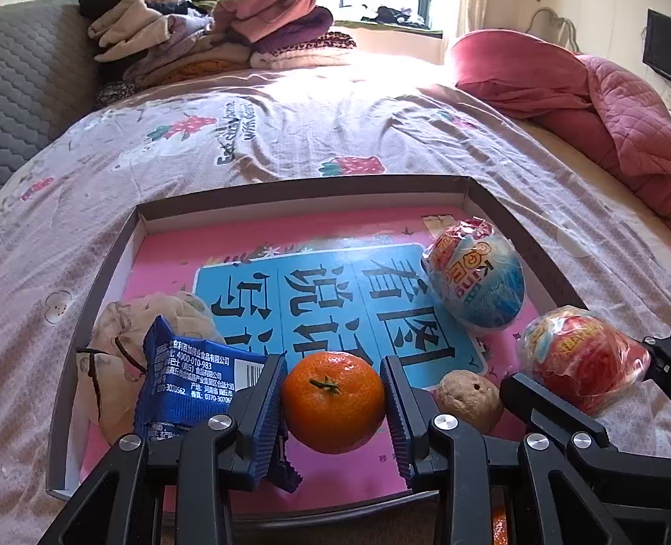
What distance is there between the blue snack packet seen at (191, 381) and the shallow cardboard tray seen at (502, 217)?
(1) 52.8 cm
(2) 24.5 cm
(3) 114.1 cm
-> (2) 24.5 cm
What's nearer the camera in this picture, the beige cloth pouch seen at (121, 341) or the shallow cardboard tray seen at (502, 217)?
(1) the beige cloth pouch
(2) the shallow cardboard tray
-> (1) the beige cloth pouch
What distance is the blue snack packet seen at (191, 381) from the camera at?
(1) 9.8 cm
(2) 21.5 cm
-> (1) 9.8 cm
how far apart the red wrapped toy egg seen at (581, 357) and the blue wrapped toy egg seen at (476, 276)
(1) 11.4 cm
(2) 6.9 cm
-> (2) 6.9 cm
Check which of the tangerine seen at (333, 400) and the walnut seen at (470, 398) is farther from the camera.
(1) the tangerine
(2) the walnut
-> (2) the walnut
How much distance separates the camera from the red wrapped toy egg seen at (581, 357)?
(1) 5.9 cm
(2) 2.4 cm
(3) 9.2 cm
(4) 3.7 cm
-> (3) 9.2 cm
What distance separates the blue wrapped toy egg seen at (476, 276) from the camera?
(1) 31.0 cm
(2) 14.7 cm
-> (2) 14.7 cm
